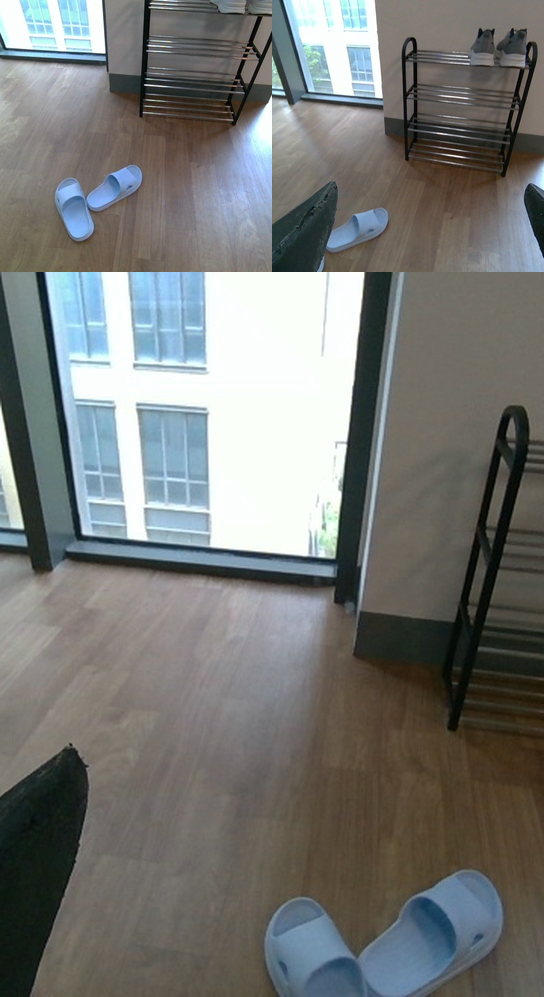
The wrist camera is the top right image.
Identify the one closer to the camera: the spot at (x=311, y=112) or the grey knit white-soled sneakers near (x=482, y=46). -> the grey knit white-soled sneakers near (x=482, y=46)
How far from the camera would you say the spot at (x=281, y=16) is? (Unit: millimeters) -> 1597 millimeters
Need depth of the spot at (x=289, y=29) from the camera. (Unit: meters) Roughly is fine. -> 1.66 meters
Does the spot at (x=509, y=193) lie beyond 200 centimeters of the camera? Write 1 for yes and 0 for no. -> 0
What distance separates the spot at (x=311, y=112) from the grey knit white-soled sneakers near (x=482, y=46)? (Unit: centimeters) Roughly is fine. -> 124 centimeters
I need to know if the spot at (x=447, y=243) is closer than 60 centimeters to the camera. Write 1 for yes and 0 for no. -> 0
